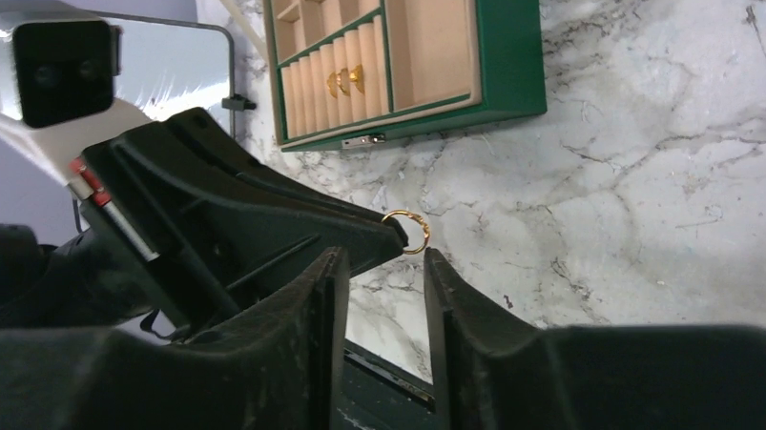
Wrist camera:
Work out how far the gripper fingertips are from the green jewelry box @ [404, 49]. Answer in a sentence.

The green jewelry box is located 16.3cm from the end effector's fingertips.

